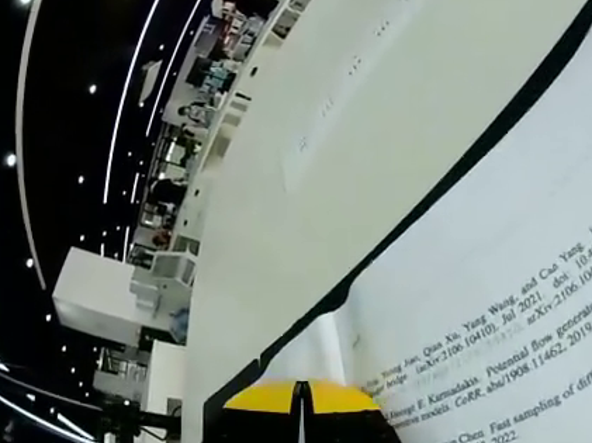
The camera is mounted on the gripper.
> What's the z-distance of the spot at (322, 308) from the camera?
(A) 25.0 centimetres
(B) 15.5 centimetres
B
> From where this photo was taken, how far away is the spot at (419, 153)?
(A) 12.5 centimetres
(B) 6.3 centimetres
A
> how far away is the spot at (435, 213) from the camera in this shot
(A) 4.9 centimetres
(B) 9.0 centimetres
B
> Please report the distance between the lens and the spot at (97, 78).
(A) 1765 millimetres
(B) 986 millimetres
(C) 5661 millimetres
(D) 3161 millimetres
D
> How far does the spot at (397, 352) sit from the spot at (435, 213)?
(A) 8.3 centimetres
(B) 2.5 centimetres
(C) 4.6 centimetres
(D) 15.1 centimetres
C
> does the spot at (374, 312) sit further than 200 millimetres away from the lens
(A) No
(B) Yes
A
